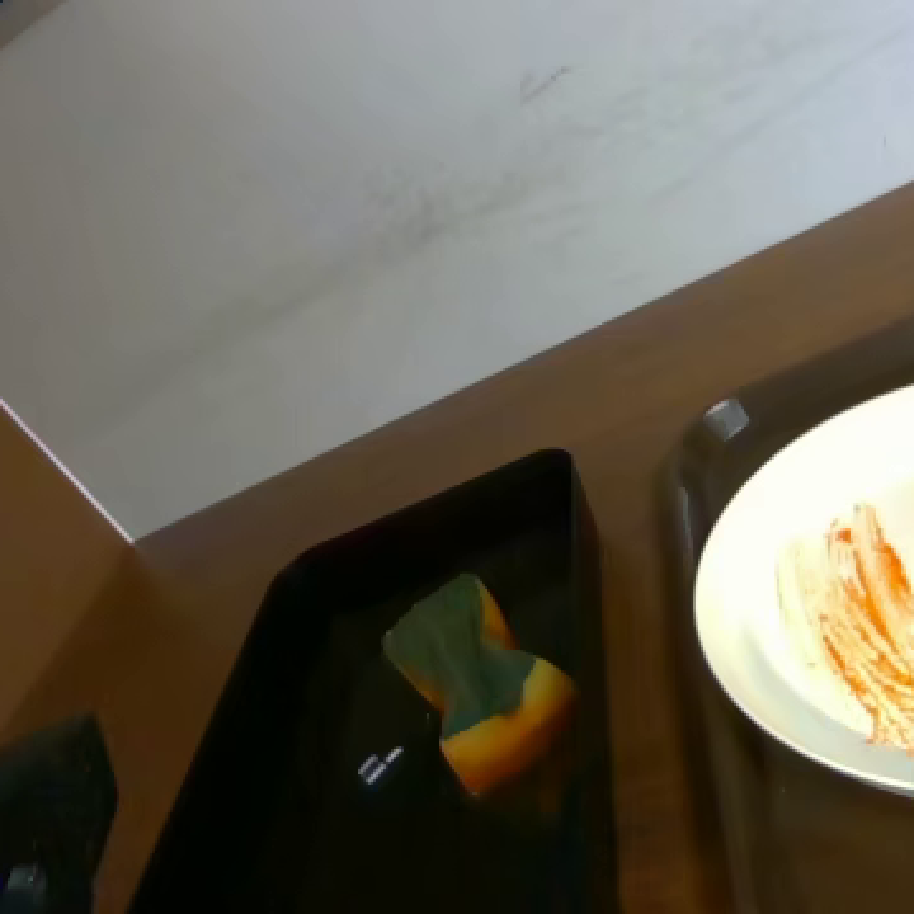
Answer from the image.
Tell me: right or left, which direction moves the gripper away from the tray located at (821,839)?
left
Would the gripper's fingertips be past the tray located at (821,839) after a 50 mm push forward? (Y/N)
N
